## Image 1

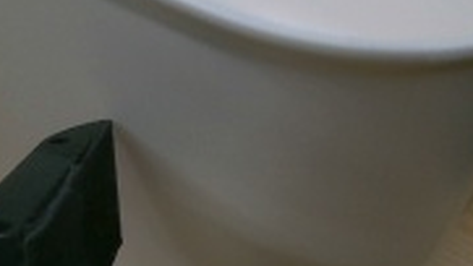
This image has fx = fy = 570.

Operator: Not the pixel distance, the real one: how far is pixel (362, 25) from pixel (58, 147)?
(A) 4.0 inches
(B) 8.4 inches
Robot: B
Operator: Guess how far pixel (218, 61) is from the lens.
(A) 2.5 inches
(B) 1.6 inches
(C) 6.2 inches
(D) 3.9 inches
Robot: A
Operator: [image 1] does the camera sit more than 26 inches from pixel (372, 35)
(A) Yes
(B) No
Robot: B
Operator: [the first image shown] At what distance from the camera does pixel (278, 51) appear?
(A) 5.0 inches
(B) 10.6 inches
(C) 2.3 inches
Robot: C
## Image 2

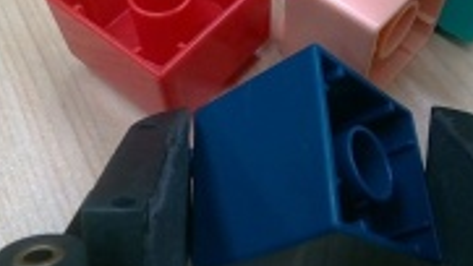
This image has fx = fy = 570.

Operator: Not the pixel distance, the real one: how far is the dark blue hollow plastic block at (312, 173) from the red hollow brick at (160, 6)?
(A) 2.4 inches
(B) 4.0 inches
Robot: A
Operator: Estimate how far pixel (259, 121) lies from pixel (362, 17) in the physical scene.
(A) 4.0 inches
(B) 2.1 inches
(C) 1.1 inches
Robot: C
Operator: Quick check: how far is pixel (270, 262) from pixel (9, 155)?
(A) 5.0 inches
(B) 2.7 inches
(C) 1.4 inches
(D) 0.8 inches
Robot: B
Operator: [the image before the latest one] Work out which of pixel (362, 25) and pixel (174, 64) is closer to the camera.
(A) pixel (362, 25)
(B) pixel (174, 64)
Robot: B
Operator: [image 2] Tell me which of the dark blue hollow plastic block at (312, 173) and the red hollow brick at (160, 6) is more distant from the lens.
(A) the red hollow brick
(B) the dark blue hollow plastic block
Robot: A
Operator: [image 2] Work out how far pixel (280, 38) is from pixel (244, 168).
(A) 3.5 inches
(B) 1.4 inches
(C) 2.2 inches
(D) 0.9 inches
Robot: C
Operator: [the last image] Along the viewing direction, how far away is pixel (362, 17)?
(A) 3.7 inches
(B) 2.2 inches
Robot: A
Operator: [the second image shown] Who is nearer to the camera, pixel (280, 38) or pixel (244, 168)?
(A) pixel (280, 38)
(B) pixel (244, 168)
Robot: B
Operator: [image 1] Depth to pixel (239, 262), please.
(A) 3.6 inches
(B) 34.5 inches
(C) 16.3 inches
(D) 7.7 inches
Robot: A
